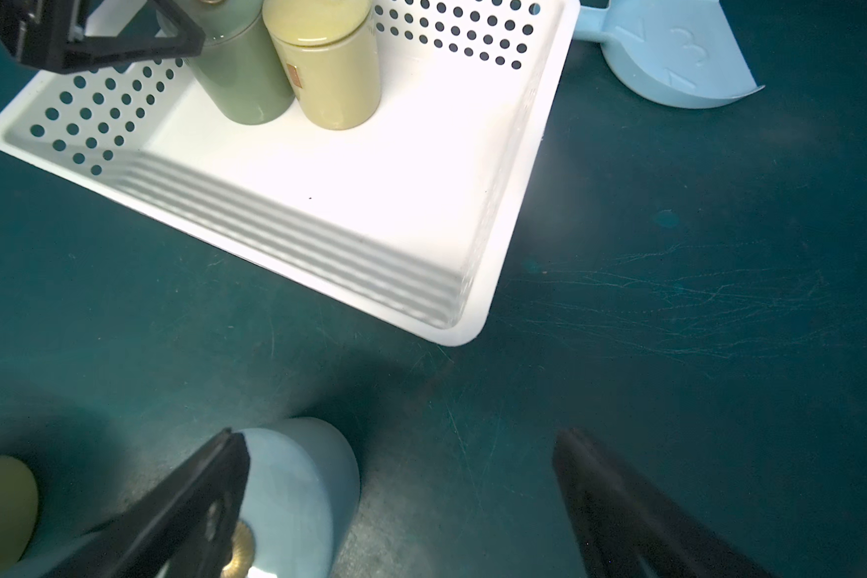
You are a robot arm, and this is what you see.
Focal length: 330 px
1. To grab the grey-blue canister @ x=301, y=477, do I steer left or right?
Left
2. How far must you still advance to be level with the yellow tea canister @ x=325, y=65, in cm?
Around 21.8 cm
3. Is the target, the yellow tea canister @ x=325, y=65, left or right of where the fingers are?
Left
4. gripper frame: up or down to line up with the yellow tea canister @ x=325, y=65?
Up
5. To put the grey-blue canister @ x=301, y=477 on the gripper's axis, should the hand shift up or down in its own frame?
Down
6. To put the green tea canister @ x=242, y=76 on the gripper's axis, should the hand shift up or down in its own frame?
Up
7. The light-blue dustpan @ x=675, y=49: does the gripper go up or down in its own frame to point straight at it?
Up
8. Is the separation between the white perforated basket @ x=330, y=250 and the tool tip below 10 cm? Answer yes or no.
No
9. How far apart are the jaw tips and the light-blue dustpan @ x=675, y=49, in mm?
Around 435 mm
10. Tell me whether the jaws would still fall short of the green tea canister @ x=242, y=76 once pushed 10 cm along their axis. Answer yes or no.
Yes
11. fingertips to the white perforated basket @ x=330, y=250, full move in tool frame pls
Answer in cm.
Left 5.5 cm / down 2.3 cm / forward 19.1 cm
